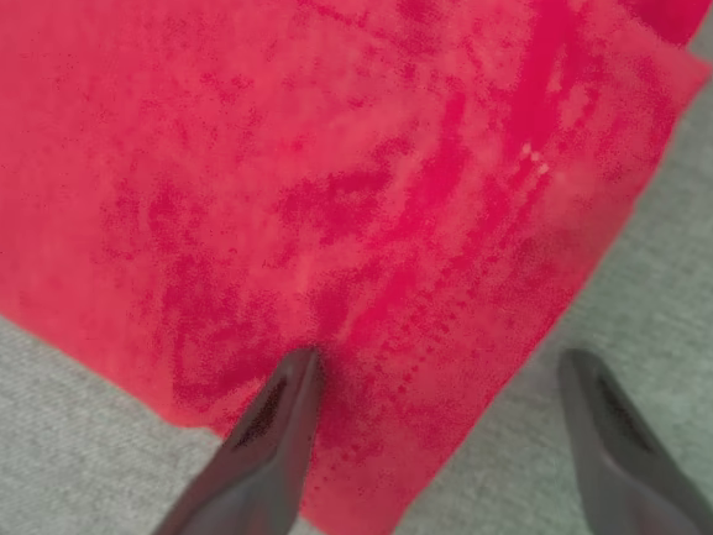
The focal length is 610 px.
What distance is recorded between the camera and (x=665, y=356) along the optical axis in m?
0.090

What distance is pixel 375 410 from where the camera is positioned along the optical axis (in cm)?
9.9

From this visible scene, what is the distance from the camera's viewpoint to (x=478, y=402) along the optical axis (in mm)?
95

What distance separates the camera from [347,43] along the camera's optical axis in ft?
0.308

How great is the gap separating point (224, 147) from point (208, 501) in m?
0.055

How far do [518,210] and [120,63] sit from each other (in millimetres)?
67

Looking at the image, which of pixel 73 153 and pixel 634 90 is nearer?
pixel 634 90

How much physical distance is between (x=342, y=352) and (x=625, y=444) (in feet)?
0.153

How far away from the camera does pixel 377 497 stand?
10.3cm

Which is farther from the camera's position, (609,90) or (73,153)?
(73,153)

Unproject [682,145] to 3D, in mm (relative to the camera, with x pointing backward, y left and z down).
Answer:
(-86, -48, -18)

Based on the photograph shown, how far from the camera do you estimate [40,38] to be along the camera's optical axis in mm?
104

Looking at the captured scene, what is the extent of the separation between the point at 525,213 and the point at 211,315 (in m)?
0.055

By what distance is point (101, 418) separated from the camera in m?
0.115

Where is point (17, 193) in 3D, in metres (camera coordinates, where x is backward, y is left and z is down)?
(-0.111, 0.057, -0.012)

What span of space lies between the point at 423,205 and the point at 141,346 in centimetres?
5.6

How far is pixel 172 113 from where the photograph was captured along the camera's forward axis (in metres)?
0.102

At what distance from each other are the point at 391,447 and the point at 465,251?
0.117 feet

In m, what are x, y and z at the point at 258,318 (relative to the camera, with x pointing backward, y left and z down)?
(-0.104, 0.016, 0.009)

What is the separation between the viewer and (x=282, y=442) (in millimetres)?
83
